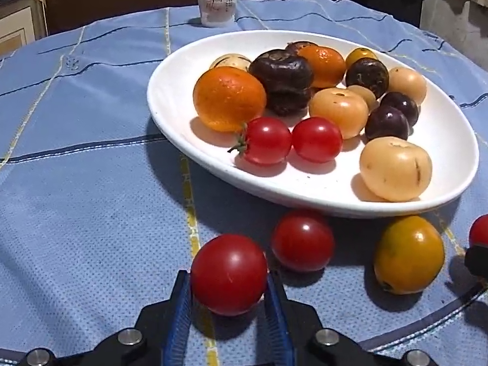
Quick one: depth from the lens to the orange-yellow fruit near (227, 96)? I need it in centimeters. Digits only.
17.7

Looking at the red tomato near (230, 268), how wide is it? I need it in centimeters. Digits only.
2.9

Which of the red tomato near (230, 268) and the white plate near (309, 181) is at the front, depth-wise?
red tomato

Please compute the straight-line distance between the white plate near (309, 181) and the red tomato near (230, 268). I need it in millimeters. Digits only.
91

